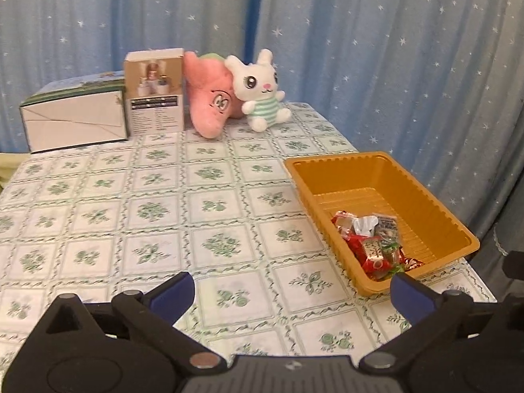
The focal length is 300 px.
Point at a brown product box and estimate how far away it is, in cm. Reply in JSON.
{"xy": [152, 73], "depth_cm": 55.4}
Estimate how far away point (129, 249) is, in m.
0.375
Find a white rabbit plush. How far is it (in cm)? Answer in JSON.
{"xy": [255, 80], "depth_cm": 63.1}
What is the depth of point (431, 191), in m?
1.255
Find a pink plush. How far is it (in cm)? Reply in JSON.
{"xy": [210, 91], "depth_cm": 64.2}
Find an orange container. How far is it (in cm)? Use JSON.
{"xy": [368, 183], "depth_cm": 56.6}
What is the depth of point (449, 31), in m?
0.805
